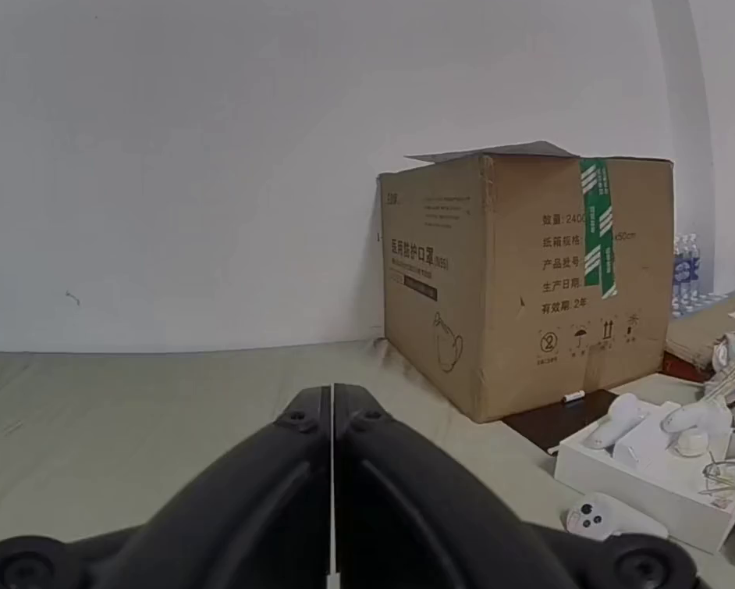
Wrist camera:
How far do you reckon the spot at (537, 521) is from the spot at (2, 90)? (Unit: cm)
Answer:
approx. 160.3 centimeters
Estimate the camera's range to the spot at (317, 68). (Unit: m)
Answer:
approx. 1.164 meters
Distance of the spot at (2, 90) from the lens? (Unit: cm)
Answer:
approx. 90.1 centimeters
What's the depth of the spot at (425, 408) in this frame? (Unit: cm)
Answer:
approx. 87.5 centimeters
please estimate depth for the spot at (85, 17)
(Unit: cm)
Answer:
approx. 93.2 centimeters
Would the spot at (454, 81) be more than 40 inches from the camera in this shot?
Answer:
yep
